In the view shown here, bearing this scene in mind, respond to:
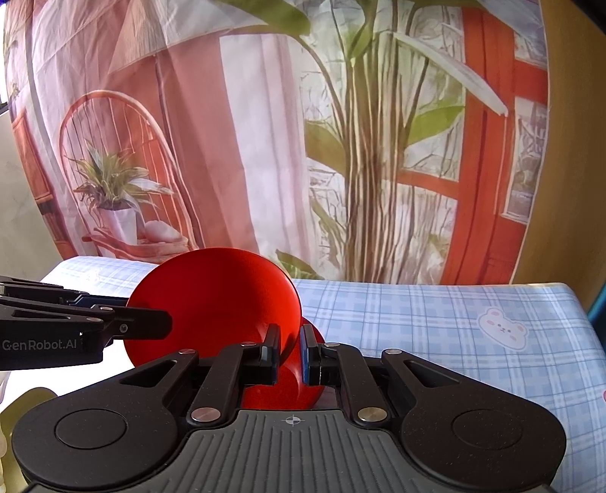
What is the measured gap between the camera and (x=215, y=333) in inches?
7.74

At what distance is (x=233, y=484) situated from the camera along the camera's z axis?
0.037 meters

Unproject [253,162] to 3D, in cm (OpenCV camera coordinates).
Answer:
(-5.1, -14.5, 37.9)

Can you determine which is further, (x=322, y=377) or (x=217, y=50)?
(x=217, y=50)

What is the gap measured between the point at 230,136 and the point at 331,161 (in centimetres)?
14.7

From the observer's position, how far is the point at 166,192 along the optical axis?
45.9 centimetres

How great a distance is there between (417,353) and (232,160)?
34.6cm

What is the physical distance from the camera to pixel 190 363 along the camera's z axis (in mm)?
79

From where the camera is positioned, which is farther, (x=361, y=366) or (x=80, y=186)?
(x=80, y=186)

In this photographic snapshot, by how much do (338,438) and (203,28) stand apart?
42.5cm

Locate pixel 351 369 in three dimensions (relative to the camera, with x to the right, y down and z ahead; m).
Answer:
(0.018, 0.031, 0.079)

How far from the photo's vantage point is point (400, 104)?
0.863ft

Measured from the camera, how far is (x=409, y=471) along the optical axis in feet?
0.126

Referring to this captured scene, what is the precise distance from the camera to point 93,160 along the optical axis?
0.467m

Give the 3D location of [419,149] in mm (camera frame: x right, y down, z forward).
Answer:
(151, -136, 286)

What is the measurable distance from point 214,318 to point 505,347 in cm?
28.9

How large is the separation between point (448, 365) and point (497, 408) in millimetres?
218

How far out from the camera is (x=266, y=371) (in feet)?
0.309

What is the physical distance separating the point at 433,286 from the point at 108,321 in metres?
0.350

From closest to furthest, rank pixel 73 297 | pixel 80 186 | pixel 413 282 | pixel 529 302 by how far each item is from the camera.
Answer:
pixel 73 297
pixel 529 302
pixel 413 282
pixel 80 186

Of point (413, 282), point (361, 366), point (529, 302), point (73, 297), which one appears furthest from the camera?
point (413, 282)

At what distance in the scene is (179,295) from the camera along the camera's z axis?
19.0 cm

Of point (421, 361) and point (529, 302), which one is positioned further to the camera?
point (529, 302)
